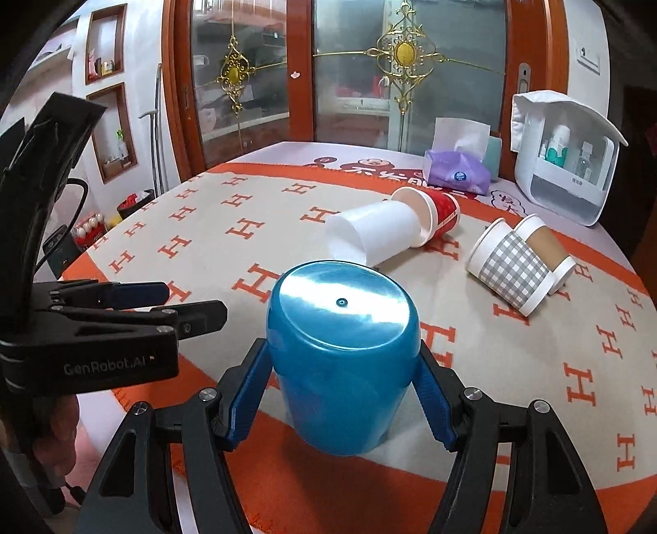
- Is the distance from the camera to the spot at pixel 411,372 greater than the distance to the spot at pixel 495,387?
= No.
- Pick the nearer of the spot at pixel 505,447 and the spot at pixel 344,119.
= spot at pixel 505,447
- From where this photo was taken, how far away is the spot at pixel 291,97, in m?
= 0.705
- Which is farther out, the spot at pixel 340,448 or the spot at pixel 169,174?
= spot at pixel 169,174
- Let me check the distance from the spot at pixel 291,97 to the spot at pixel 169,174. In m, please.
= 0.995
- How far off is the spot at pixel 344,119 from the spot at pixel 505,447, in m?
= 0.915
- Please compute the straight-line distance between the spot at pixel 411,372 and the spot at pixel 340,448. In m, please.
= 0.069
